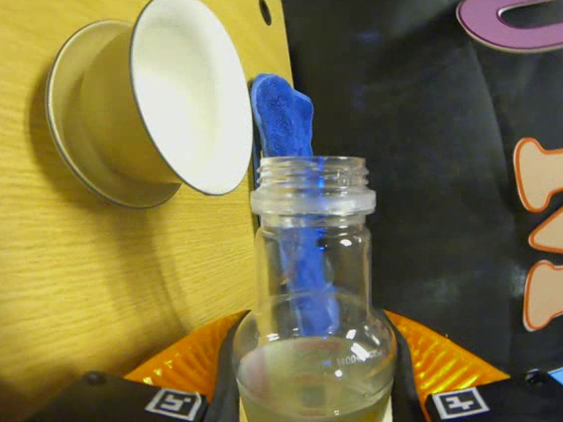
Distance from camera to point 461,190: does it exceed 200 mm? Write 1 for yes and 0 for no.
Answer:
1
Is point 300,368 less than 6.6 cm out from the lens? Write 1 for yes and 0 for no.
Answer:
0
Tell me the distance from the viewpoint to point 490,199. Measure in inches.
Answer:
15.4 in
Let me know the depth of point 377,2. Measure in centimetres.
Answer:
41.8 cm
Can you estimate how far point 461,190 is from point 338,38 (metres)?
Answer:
0.396 m
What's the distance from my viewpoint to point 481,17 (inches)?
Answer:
13.0 in
